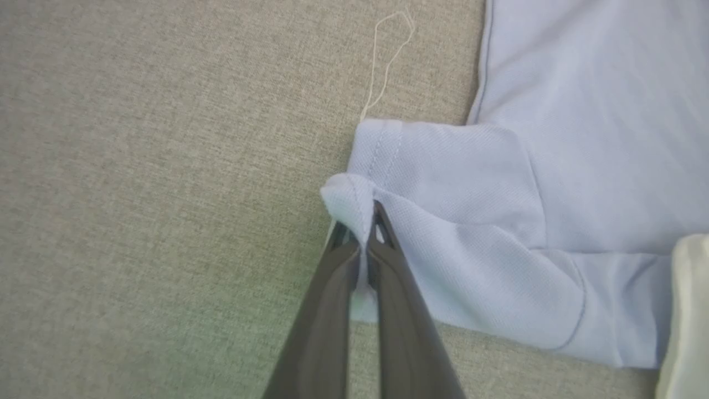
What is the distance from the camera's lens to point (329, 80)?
0.426ft

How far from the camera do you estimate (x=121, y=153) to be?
0.110 meters

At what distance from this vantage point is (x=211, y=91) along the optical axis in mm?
120

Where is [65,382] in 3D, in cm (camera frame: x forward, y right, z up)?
(9.3, -11.0, -7.4)

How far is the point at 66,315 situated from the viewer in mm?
97

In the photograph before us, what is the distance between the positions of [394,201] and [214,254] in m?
0.076

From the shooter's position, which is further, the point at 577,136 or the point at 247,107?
the point at 577,136

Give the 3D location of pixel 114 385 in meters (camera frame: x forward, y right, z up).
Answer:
(0.095, -0.091, -0.075)

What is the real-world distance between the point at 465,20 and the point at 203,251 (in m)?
0.180

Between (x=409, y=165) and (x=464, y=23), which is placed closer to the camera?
(x=409, y=165)

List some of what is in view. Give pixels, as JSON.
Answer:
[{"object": "loose white thread", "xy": [388, 56]}]

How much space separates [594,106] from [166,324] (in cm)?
24.1

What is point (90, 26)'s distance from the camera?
122 millimetres

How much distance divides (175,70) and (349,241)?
0.113m

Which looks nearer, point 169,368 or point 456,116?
point 169,368

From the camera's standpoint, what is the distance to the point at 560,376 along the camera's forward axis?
0.387 ft

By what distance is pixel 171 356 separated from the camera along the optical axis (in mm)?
100

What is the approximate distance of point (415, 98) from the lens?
0.134 m
